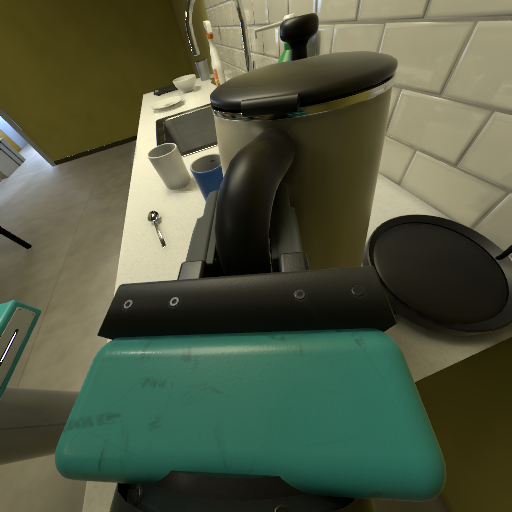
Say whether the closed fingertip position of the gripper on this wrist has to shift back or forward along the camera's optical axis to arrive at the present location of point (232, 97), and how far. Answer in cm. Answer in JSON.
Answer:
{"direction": "back", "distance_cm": 2.0}

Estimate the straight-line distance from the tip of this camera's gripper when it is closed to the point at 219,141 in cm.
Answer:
5.8

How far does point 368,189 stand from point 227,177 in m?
0.113

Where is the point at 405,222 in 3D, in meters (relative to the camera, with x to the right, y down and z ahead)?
(0.242, -0.054, 0.316)

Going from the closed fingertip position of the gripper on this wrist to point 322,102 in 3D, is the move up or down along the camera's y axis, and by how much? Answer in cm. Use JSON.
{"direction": "up", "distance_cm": 4.5}

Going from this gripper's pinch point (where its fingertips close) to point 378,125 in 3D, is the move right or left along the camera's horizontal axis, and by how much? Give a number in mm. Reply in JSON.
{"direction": "right", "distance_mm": 75}

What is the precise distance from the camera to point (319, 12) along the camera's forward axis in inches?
17.64

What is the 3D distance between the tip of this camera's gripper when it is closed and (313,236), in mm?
52

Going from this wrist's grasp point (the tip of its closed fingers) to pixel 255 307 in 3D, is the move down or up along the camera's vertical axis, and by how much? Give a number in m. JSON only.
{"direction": "down", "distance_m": 0.046}

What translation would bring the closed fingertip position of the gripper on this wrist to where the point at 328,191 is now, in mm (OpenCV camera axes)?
(49, -12, -4)

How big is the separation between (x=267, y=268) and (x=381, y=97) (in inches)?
4.37

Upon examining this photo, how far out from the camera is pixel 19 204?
2.798 metres

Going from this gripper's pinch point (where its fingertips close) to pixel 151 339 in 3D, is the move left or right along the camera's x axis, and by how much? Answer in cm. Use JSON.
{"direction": "left", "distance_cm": 3.1}

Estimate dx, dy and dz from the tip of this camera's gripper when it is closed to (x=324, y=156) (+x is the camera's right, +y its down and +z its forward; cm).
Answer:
(4.2, -2.7, -1.8)

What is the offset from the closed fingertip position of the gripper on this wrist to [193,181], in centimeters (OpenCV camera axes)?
(-18.0, -18.9, 44.5)

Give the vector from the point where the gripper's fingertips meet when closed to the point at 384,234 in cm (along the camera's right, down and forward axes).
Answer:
(20.7, -0.5, 18.1)

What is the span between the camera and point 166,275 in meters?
0.374

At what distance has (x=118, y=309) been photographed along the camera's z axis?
0.229 feet

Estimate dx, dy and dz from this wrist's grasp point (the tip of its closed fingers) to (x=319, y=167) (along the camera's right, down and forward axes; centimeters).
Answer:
(4.0, -2.2, -1.4)

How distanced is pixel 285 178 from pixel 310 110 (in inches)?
1.37
